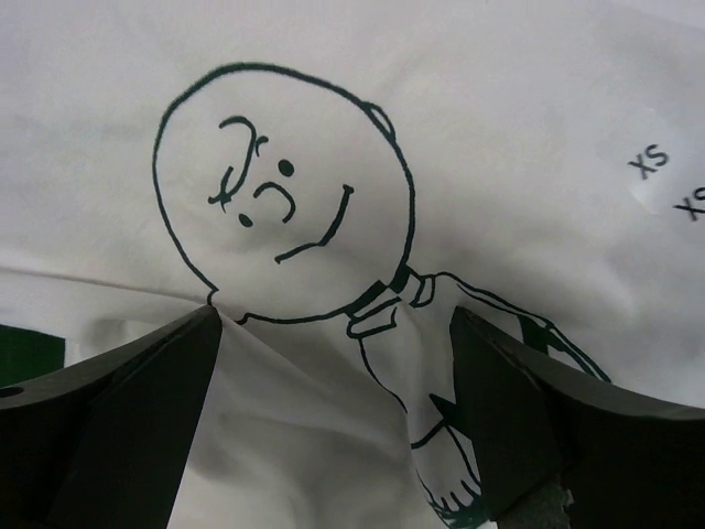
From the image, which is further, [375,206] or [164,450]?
[375,206]

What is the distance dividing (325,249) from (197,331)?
0.052 metres

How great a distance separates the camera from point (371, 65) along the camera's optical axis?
0.457ft

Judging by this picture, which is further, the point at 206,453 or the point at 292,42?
the point at 206,453

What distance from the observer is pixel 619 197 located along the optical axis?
0.463 feet

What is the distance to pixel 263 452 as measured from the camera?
177 millimetres

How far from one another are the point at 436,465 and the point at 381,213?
9.6cm

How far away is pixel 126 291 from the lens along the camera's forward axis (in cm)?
16.7

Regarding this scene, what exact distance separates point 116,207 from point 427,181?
0.115 metres

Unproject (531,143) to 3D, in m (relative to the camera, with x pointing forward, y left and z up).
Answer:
(0.140, -0.058, 0.042)

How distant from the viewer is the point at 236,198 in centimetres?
15.4

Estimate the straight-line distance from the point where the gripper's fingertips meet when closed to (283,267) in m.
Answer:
0.028

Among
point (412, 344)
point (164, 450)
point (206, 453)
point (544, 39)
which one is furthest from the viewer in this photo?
point (206, 453)

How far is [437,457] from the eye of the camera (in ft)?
0.527

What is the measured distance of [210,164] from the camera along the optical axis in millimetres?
152

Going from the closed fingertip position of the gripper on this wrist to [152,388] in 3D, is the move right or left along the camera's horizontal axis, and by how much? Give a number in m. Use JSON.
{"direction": "left", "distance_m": 0.041}

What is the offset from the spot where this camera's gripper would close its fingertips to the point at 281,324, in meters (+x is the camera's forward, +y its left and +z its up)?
(0.014, 0.021, -0.004)

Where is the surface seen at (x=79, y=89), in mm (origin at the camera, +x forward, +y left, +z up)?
(150, 96, 64)

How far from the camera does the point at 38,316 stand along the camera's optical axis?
17.3 centimetres

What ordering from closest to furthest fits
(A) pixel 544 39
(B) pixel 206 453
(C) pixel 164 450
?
(C) pixel 164 450 < (A) pixel 544 39 < (B) pixel 206 453

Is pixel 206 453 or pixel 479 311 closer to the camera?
pixel 479 311

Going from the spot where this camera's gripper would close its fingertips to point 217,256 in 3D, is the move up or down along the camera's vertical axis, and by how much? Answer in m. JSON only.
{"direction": "up", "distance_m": 0.022}

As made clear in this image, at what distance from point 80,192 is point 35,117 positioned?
0.098ft

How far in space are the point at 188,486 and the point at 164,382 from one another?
0.105 m

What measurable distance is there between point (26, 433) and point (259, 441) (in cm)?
12.3

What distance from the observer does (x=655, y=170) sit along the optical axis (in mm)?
137

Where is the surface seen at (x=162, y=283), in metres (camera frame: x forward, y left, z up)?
(0.165, 0.073, -0.005)
